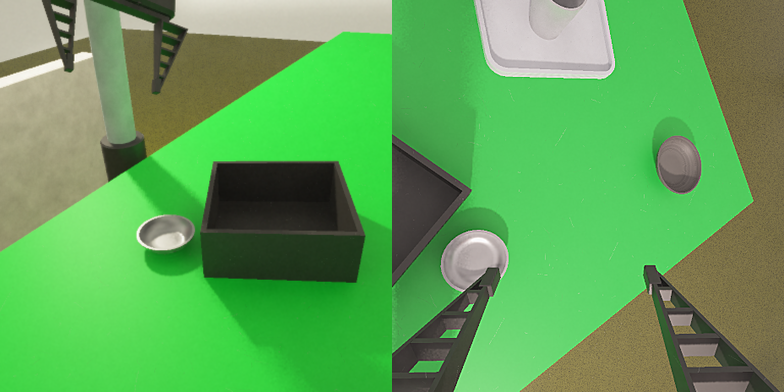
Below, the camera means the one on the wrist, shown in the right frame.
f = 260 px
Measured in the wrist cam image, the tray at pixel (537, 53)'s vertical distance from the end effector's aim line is 130 mm up.
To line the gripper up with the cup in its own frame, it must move 174 mm up.
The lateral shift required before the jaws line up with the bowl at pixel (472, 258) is 144 mm to the left.
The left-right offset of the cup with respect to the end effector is 34 mm to the left.
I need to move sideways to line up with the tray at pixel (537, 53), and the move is 65 mm to the left.
